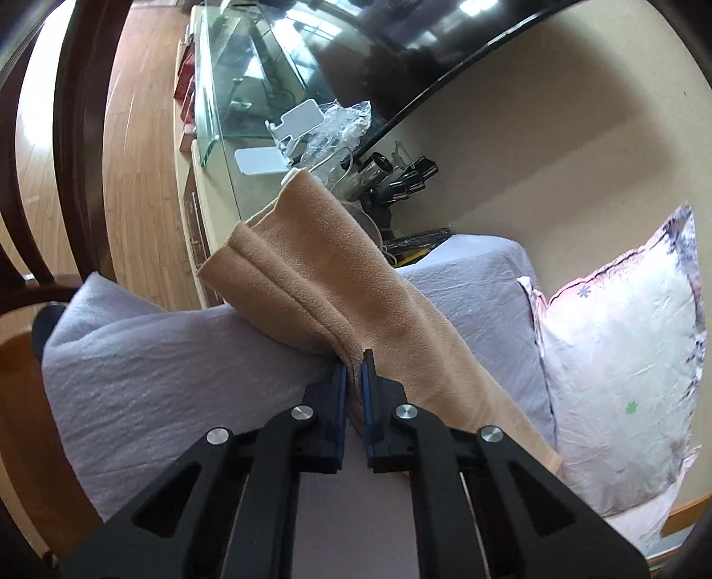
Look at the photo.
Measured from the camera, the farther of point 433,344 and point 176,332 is point 433,344.
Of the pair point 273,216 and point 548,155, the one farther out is point 548,155.
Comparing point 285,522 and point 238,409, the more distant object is point 238,409.
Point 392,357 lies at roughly 13 cm from the camera.
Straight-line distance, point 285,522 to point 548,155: 64 cm.
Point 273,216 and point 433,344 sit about 10 cm from each other.
